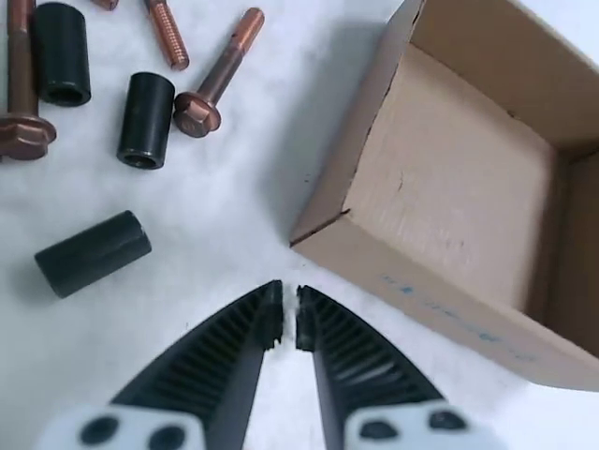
Is the x-value of the bolt near (220, 70) larger than that of the lone sleeve near (94, 254) in the image? yes
Suppose you stand behind the camera facing the same way. Which shoulder, left or right, is the lone sleeve near (94, 254) closer to? left
